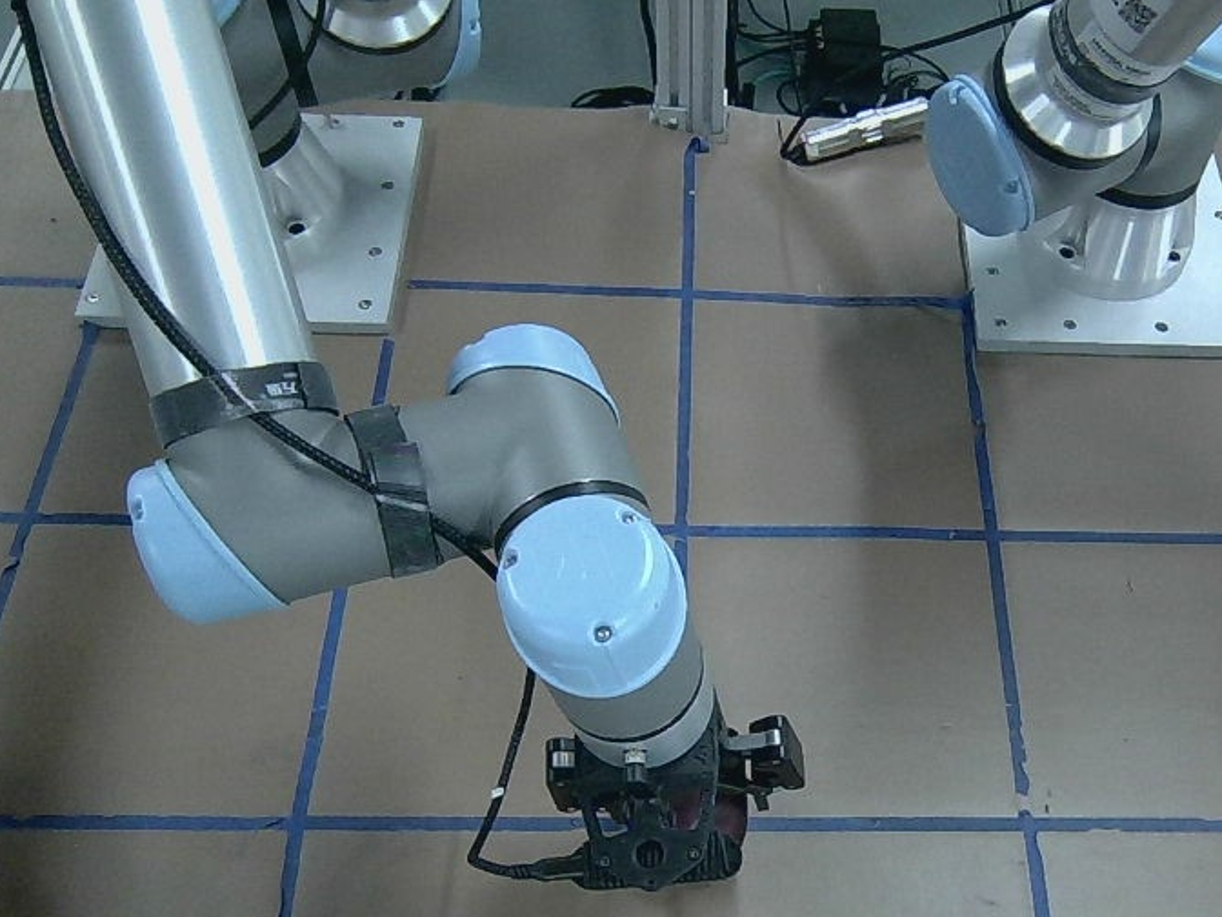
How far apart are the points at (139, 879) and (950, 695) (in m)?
0.56
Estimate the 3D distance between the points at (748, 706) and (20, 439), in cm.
61.1
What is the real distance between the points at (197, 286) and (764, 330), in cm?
59.6
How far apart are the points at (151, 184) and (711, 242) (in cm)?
63.8
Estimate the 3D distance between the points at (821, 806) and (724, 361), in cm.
40.1
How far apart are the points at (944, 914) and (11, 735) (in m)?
0.64
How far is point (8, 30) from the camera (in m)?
0.56
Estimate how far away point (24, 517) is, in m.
0.95
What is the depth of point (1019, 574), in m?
0.97
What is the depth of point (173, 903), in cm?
80.6
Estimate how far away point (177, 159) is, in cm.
54.1
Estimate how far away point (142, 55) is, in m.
0.54
